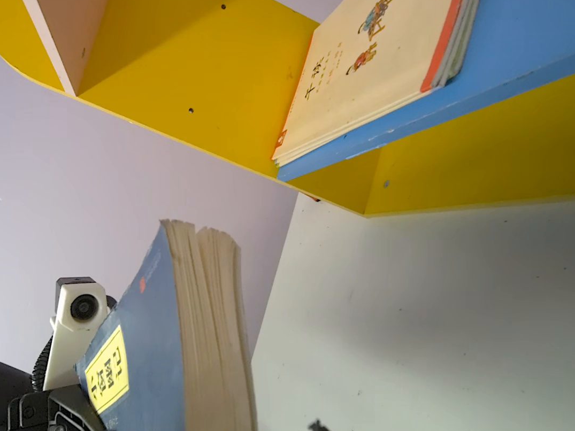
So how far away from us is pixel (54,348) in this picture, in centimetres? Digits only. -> 24.2
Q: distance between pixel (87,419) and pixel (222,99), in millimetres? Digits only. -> 351
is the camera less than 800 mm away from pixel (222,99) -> Yes
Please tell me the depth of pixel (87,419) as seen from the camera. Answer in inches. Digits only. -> 8.6
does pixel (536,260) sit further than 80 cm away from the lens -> No
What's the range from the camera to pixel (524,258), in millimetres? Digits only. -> 323
